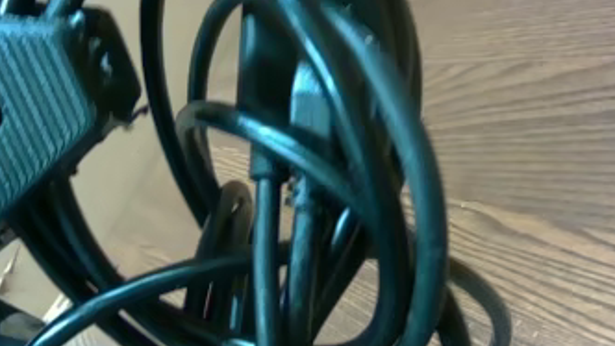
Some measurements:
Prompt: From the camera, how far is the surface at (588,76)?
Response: 42.1 cm.

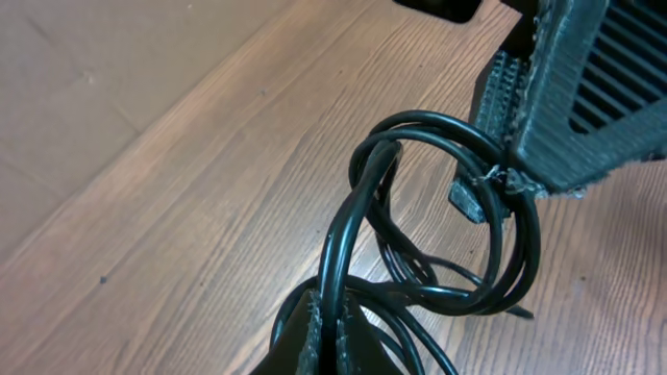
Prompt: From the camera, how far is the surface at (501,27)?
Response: 56.4 cm.

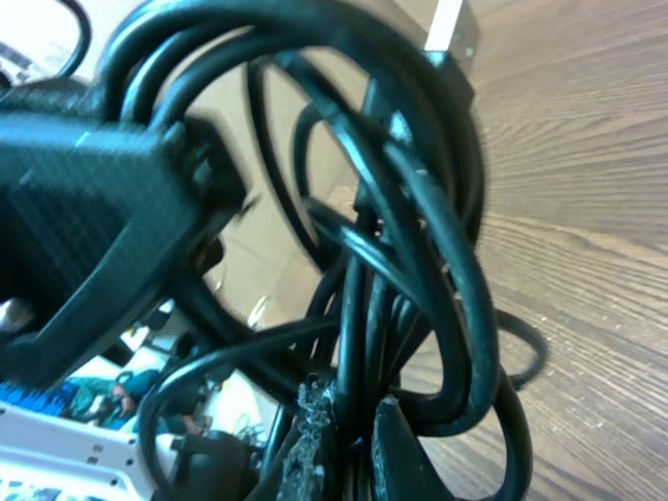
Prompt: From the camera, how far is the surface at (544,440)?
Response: 31.3 cm.

